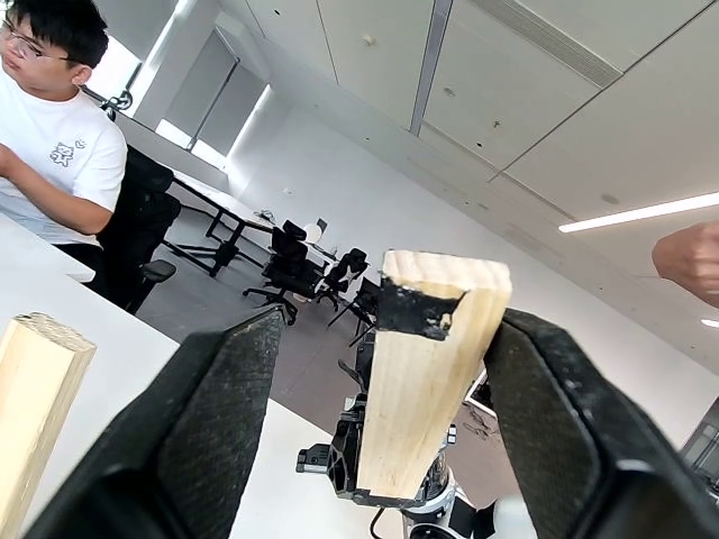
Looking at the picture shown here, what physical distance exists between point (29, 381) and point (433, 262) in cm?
20.4

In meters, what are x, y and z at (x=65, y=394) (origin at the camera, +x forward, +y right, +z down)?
(0.181, -0.162, 0.055)

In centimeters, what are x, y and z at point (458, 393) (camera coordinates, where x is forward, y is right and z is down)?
(9.7, 2.5, 2.9)

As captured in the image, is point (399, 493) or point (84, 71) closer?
point (399, 493)

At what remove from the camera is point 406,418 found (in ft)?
0.343

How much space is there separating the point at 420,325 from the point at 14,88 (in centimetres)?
133.9

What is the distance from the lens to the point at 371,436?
11.3cm

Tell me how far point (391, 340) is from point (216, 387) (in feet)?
0.138

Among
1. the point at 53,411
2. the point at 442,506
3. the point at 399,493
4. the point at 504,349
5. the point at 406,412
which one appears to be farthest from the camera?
the point at 442,506

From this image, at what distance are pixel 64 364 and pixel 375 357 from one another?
17.0cm

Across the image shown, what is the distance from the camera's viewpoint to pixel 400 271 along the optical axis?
0.268 feet

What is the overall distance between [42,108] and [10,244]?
48.3 centimetres

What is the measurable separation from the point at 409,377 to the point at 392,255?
34mm

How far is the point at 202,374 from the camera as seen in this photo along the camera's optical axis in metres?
0.061

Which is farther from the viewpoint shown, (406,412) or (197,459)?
(406,412)

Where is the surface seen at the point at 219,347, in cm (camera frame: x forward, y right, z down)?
(6.7, -3.0, 1.1)

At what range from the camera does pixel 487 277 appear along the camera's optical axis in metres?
0.081

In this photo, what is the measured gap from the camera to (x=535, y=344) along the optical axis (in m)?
0.068

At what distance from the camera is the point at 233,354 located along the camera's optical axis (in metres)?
0.070

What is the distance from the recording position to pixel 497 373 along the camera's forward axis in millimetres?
82

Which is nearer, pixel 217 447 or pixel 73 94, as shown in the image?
pixel 217 447

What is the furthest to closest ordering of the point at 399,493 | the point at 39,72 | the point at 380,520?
the point at 39,72
the point at 380,520
the point at 399,493

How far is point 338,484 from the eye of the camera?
0.173 metres
